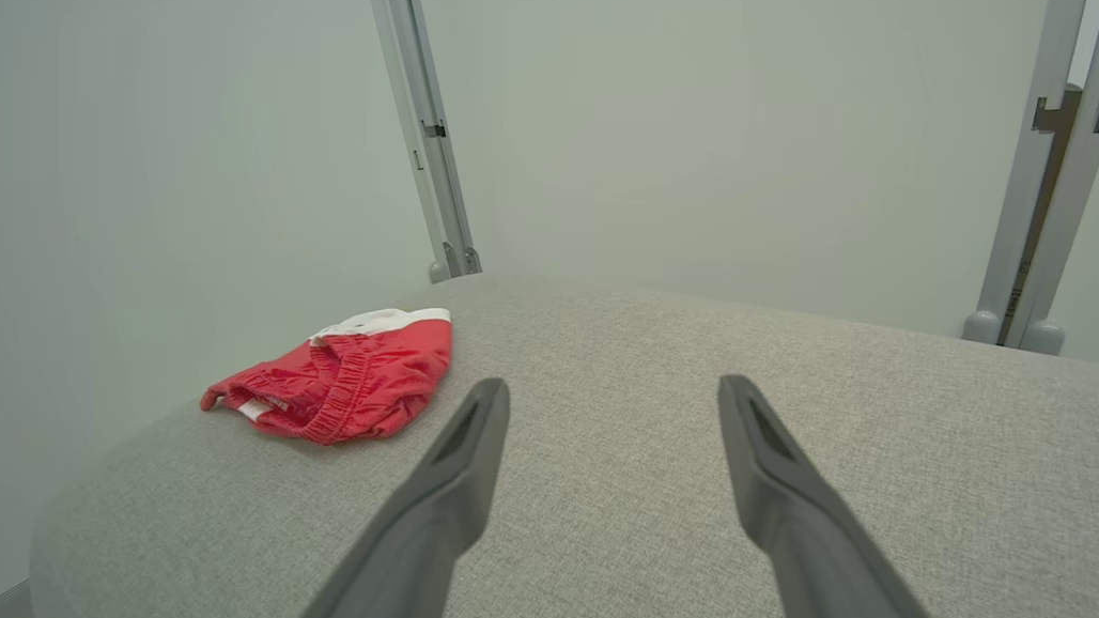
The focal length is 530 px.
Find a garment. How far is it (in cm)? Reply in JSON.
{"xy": [344, 379], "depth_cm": 35.7}
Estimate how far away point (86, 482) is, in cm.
38.9
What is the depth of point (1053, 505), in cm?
24.6
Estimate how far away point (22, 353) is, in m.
0.620
